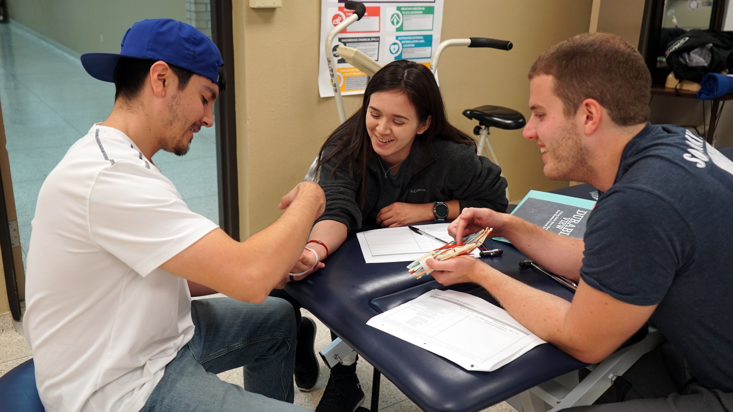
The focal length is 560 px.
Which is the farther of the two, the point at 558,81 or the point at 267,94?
the point at 267,94

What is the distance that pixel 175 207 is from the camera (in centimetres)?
101

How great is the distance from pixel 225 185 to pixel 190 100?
152 centimetres

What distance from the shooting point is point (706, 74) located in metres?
3.08

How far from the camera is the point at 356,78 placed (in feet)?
9.05

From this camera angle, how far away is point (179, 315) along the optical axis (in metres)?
1.22

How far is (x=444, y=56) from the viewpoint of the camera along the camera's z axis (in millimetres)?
3049

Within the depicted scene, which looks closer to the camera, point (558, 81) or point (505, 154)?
point (558, 81)

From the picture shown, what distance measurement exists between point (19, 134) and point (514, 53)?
2737mm

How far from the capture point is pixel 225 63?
240cm

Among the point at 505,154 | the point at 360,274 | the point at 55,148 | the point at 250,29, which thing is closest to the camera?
the point at 360,274

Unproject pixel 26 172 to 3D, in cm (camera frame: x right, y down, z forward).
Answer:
(-167, -17, 276)

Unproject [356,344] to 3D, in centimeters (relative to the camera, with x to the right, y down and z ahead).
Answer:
(-2, 26, 106)

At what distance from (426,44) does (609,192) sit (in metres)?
2.10

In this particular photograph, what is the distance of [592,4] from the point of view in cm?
344

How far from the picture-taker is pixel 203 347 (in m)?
1.33

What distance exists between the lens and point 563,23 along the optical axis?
3510 millimetres

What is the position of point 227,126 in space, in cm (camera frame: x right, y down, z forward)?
(-63, -36, 254)

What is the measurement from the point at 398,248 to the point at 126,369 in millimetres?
700

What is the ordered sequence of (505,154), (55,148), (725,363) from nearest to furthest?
1. (725,363)
2. (55,148)
3. (505,154)

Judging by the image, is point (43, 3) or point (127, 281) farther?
point (43, 3)

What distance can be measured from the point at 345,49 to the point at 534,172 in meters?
2.02

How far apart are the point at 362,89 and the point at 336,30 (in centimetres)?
55
